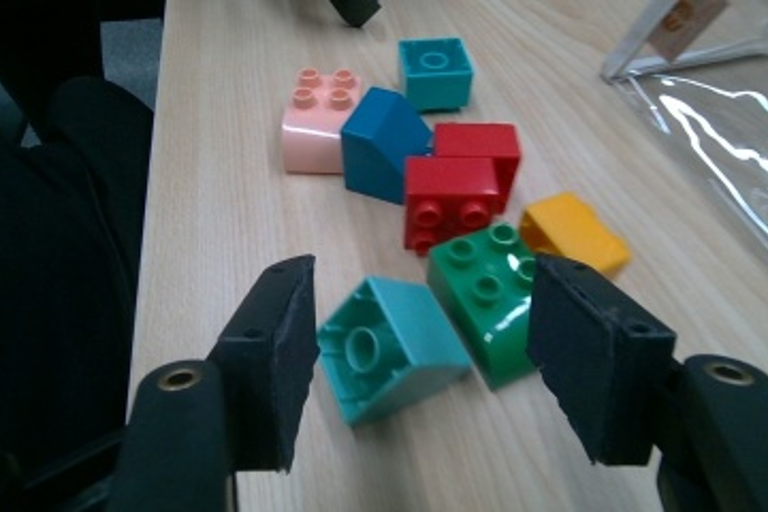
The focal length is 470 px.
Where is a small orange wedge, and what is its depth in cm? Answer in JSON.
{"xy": [577, 233], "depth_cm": 14.7}
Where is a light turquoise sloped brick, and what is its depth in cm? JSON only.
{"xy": [393, 346], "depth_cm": 13.2}
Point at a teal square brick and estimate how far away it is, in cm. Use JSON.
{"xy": [436, 71], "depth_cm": 21.9}
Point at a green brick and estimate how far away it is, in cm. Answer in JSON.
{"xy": [489, 289], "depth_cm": 14.8}
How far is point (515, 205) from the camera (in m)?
0.196
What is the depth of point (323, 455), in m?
0.139
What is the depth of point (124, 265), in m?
0.216
